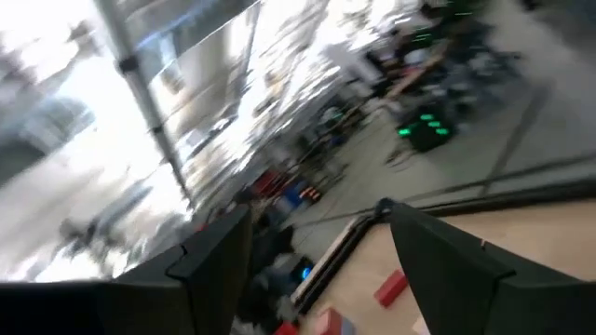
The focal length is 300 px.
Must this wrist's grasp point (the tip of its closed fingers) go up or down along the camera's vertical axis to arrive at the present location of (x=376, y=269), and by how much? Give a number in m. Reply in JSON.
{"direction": "down", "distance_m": 0.198}

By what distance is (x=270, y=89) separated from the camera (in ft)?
16.04

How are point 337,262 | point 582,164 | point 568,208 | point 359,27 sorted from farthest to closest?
point 359,27 > point 582,164 > point 337,262 > point 568,208

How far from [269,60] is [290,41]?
0.43 meters

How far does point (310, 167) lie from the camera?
5.36 metres

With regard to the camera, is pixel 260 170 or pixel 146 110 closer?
pixel 146 110

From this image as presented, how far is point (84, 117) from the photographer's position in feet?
8.35

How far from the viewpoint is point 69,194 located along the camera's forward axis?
11.421 ft

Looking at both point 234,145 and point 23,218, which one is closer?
point 23,218

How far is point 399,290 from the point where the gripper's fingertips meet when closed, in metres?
0.47

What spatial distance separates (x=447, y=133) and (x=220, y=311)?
12.429 feet

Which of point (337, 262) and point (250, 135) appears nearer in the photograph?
point (337, 262)

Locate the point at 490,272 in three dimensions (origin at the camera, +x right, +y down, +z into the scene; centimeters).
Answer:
(3.9, 2.1, 6.0)

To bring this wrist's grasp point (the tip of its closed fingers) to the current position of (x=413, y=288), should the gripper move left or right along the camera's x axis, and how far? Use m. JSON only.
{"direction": "right", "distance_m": 0.025}

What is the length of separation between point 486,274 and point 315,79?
527.5 cm

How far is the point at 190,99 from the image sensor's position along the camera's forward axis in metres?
4.03

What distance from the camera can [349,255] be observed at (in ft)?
2.63

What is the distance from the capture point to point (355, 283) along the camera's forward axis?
0.66 meters

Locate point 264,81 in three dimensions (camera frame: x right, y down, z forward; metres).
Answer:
(-0.516, -1.338, 4.794)

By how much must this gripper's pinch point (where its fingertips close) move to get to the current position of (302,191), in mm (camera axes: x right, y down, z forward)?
(89, 433, 5267)

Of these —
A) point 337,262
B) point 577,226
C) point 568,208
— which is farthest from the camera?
point 337,262

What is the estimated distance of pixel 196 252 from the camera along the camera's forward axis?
69 mm

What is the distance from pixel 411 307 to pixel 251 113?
15.291 ft

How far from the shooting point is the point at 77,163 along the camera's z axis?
3277 mm

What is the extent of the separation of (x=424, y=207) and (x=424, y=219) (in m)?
0.58

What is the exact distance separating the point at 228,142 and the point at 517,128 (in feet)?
12.47

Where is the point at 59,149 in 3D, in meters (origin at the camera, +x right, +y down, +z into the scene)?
(-2.044, -0.141, 2.578)
